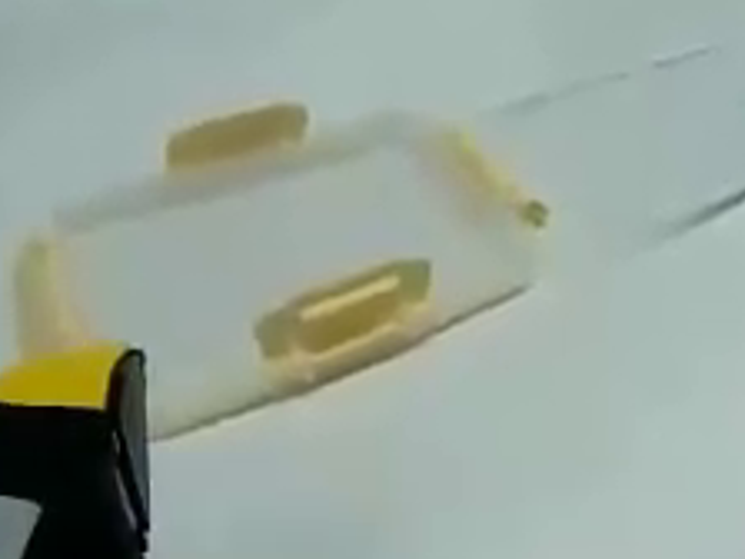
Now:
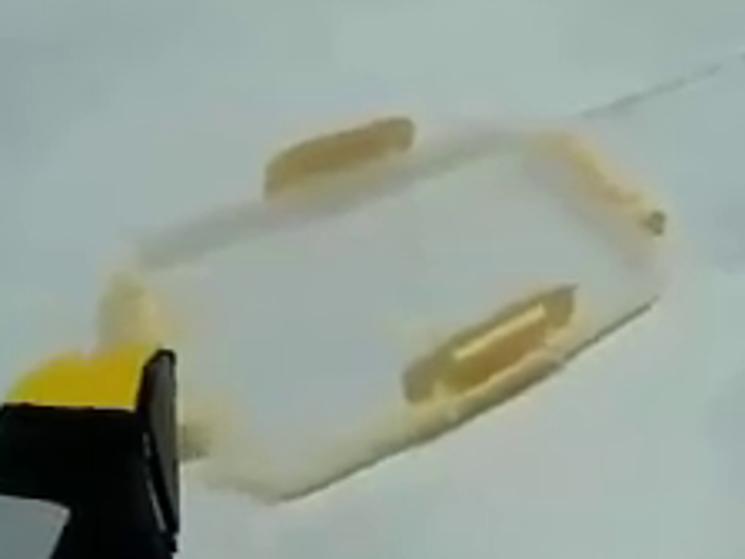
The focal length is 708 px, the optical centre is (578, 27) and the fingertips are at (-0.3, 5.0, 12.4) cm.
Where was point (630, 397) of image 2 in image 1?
[486, 373]
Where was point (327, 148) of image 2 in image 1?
[226, 130]
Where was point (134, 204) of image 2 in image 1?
[56, 177]
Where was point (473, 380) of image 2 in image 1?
[328, 343]
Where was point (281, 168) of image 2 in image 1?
[182, 145]
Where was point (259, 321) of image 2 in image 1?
[150, 282]
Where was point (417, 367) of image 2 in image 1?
[266, 323]
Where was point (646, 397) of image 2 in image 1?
[503, 374]
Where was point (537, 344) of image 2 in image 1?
[392, 314]
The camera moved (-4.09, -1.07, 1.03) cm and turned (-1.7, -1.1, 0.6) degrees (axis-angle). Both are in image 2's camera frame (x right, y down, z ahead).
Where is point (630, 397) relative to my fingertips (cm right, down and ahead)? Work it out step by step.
Same point in image 1: (486, 373)
Lens distortion: too large to triangulate
Depth ≈ 20.4 cm
Right of the camera ≈ 1.7 cm
Down from the camera ≈ 11.8 cm
Offset = (right, down, depth) - fingertips = (1.7, 11.8, 20.4) - (-0.3, 5.0, 12.4) = (2.0, 6.8, 8.0) cm
If I closed now, would that point be between the fingertips? no
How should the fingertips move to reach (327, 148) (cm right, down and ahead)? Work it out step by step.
Same point in image 1: (226, 130)
Lens distortion: too large to triangulate
Depth ≈ 24.0 cm
Right of the camera ≈ -9.0 cm
Down from the camera ≈ 4.3 cm
Offset = (right, down, depth) - fingertips = (-9.0, 4.3, 24.0) - (-0.3, 5.0, 12.4) = (-8.7, -0.7, 11.6) cm
If I closed now, would that point be between the fingertips? no
